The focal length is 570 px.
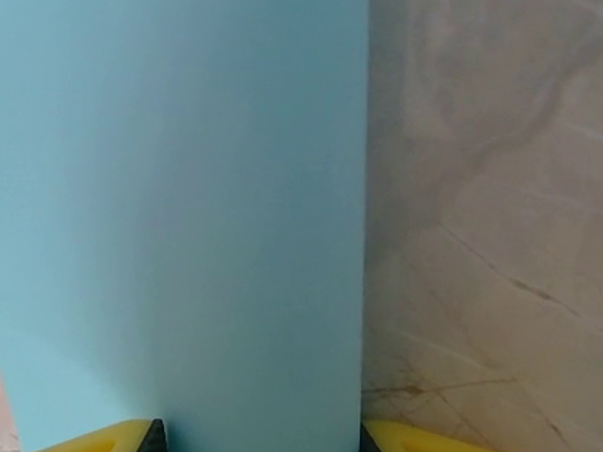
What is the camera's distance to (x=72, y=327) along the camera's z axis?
106 millimetres

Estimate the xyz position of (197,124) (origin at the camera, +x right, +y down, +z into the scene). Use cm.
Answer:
(-1.5, -1.5, 8.2)

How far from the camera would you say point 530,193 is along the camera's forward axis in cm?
7.1

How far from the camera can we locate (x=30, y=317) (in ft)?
0.36

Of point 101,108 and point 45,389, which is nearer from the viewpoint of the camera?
point 101,108

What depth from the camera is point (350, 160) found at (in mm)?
77

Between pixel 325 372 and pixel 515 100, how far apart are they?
4.7 centimetres

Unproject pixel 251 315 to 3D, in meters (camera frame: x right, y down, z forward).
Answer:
(-0.008, 0.014, 0.087)

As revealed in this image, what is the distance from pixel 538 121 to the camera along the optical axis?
6.8cm

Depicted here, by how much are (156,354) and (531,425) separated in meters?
0.06

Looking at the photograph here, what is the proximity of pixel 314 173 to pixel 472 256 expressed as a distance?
24mm

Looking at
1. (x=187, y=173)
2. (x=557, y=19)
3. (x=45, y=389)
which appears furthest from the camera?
(x=45, y=389)

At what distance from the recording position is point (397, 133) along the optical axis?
7.4 cm

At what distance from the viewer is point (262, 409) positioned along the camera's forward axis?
0.09 m

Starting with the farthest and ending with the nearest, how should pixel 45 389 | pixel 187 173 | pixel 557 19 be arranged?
pixel 45 389 → pixel 187 173 → pixel 557 19

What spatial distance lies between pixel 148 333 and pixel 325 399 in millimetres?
33

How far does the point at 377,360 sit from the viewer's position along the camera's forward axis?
0.284 ft

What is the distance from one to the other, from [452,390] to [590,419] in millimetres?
18

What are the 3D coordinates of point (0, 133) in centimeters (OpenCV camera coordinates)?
(-5.4, -1.7, 9.7)

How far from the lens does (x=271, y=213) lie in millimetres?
82

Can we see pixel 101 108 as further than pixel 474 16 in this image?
Yes

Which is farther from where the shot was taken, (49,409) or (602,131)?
(49,409)

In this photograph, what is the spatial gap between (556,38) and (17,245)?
95 millimetres
